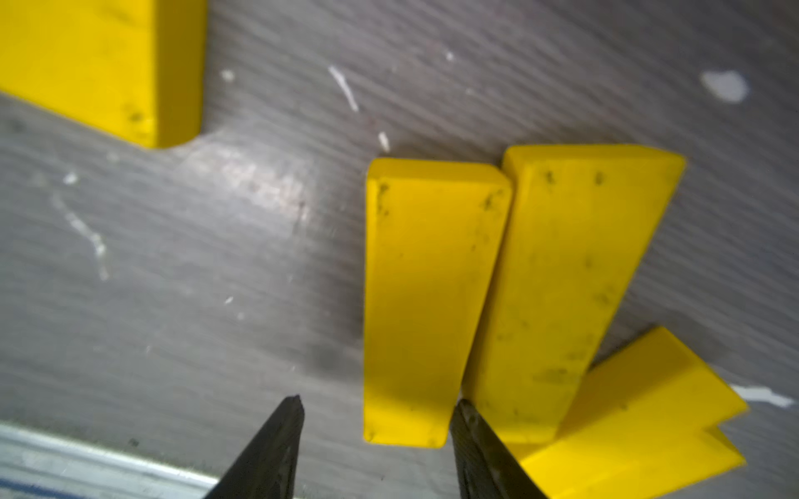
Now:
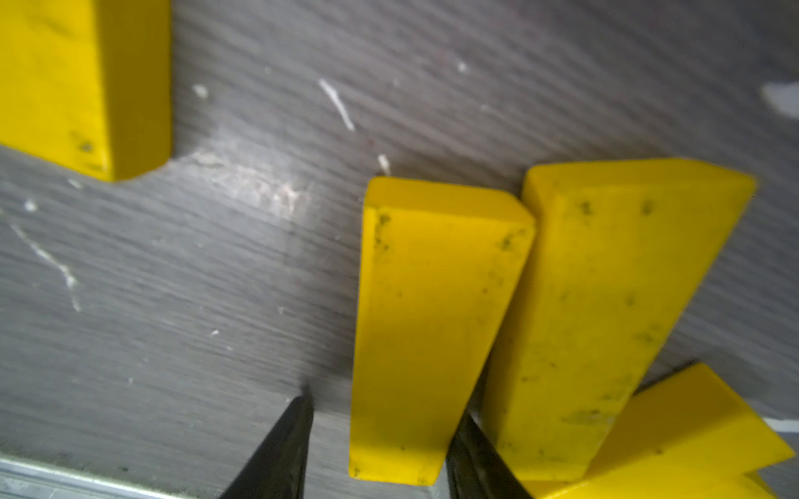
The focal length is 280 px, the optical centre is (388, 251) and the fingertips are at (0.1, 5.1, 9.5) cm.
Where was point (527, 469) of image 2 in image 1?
[504, 430]
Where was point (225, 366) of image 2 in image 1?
[237, 335]
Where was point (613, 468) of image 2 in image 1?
[583, 427]
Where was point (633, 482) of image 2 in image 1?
[603, 440]
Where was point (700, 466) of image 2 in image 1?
[661, 420]
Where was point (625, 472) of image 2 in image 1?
[595, 429]
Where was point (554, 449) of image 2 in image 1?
[528, 408]
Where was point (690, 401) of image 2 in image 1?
[652, 359]
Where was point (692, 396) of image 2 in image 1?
[654, 355]
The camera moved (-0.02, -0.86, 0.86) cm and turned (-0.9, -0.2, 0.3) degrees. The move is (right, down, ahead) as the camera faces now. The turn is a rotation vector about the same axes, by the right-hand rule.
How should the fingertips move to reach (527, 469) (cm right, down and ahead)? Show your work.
Same point in image 1: (504, 430)
Lens distortion: small
Without the rotation = (504, 430) rotated by (0.9, 0.2, -0.3) degrees = (505, 424)
Parallax in y = 424 − 469 = -45 px
Pixels from centre = 424 − 251 = 173 px
Depth = (focal length × move down − pixels from centre × move ahead) ÷ parallax = (280 × (-0.86) − 173 × 0.86) ÷ (-45) = (-240.8 − 148.78) ÷ (-45) = -389.58 ÷ (-45) = 8.7 cm
Right of the camera ≈ 4.3 cm
Down from the camera ≈ 6.3 cm
From the fingertips = (right, down, depth) − fingertips = (4.3, 6.3, 8.7) − (0.1, 5.1, 9.5) = (4.2, 1.2, -0.8) cm
Would closing now pinch that exact spot? maybe
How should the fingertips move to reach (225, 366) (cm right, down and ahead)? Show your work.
Same point in image 1: (237, 335)
Lens distortion: small
Without the rotation = (237, 335) rotated by (0.9, 0.2, -0.3) degrees = (239, 331)
Parallax in y = 331 − 366 = -35 px
Pixels from centre = 331 − 251 = 80 px
Depth = (focal length × move down − pixels from centre × move ahead) ÷ parallax = (280 × (-0.86) − 80 × 0.86) ÷ (-35) = (-240.8 − 68.8) ÷ (-35) = -309.6 ÷ (-35) = 8.8 cm
Right of the camera ≈ -5.2 cm
Down from the camera ≈ 3.4 cm
From the fingertips = (right, down, depth) − fingertips = (-5.2, 3.4, 8.8) − (0.1, 5.1, 9.5) = (-5.3, -1.7, -0.7) cm
Would closing now pinch that exact spot? no
